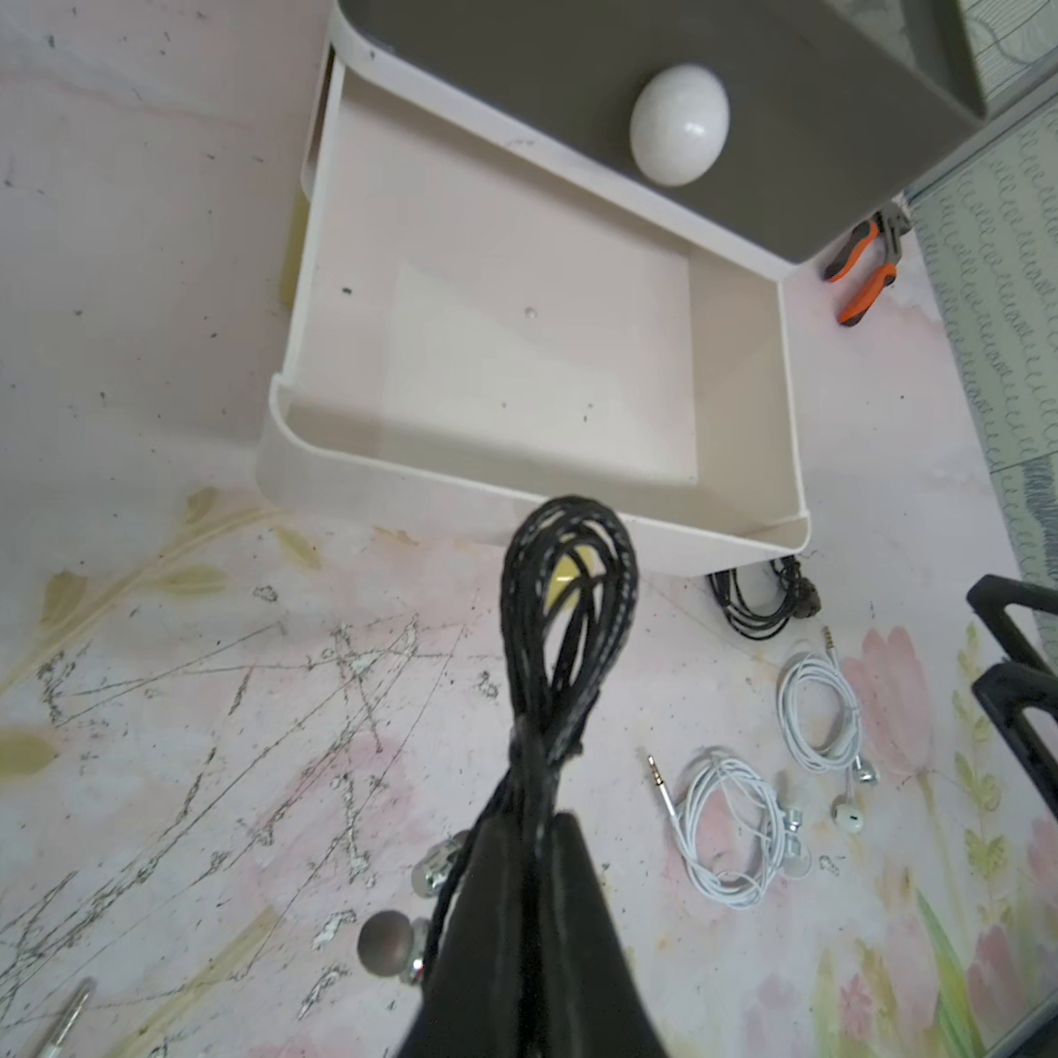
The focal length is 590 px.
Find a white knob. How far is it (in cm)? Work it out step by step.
Position in the image: (681, 112)
Endpoints: (630, 125), (728, 125)
Apparent span = 728 − 630 = 98 px
True span ≈ 2.8 cm
Depth = focal length × true span / apparent span = 590 × 2.8 / 98 = 16.9 cm
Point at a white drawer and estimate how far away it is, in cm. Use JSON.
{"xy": [529, 350], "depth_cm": 25.7}
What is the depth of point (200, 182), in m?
0.291
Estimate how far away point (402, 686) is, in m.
0.276
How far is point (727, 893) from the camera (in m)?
0.325
